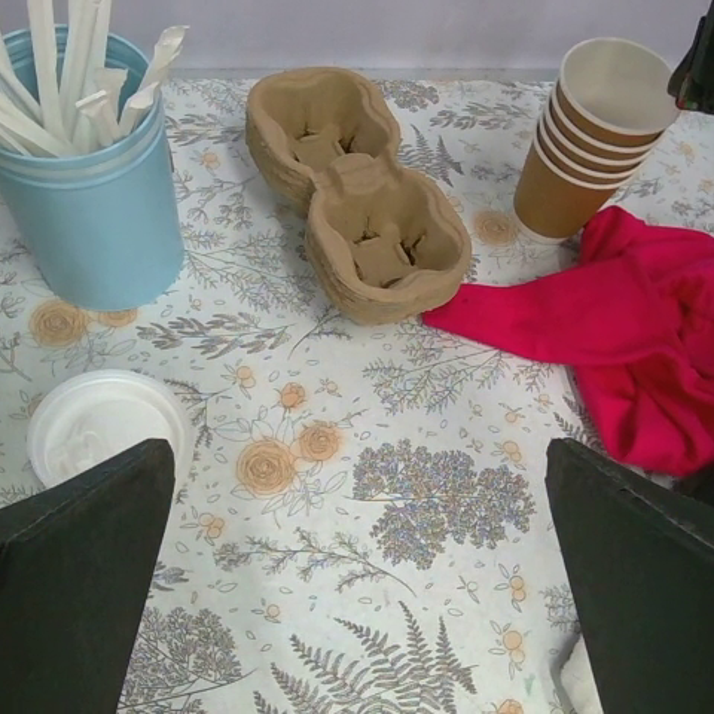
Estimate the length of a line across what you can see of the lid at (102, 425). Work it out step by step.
Actual size ≈ 9.1 cm
Opposite edges: (29, 431), (186, 420)
Apparent size = √((186 - 29)² + (431 - 420)²) = 157 px
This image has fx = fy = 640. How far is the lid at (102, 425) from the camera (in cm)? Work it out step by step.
Depth = focal length × actual size / apparent size = 640 × 9.1 / 157 = 37.1 cm
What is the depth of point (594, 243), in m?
0.537
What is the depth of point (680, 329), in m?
0.517
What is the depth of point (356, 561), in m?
0.421
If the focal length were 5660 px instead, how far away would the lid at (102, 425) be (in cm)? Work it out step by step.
Depth = focal length × actual size / apparent size = 5660 × 9.1 / 157 = 328.1 cm
